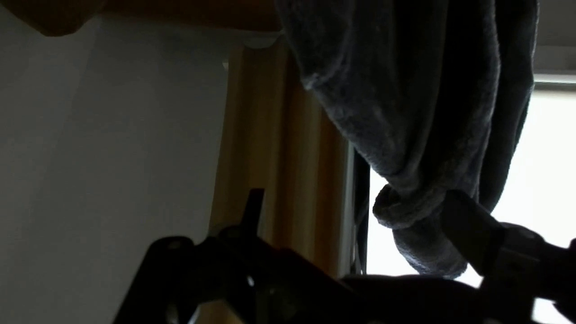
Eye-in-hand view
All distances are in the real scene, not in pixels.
### Let me check the distance from the spot at (507, 210) to the spot at (517, 174).
approximately 0.5 feet

### Please report the distance between the lens and the spot at (101, 105).
approximately 4.3 feet

### does the spot at (66, 88) sit further than 2.6 feet away from the lens
(yes/no)
yes

### More than 7 feet between the camera and the spot at (216, 45)? (yes/no)
no

